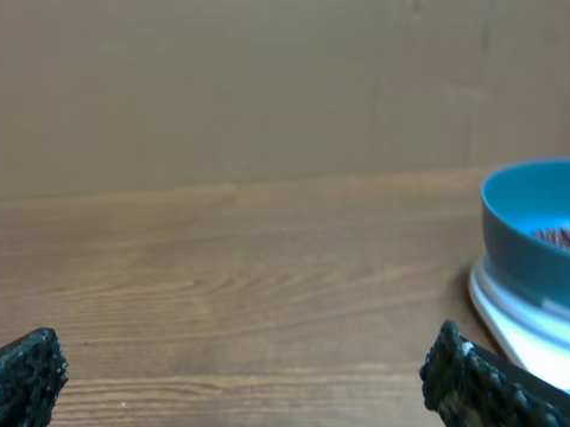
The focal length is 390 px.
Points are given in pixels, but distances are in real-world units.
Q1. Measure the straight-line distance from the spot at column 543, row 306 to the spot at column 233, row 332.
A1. About 9.4 inches, straight-line.

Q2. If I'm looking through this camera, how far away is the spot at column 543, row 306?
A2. Roughly 11.2 inches.

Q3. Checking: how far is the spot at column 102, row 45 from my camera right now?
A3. It's about 20.9 inches away.

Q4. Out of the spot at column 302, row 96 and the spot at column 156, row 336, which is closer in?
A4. the spot at column 156, row 336

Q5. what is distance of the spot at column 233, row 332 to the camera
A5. Around 13.4 inches.

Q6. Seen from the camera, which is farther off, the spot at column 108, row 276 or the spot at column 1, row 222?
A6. The spot at column 1, row 222 is the more distant one.

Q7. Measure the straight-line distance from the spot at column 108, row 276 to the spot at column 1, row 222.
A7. It's about 11.1 inches.

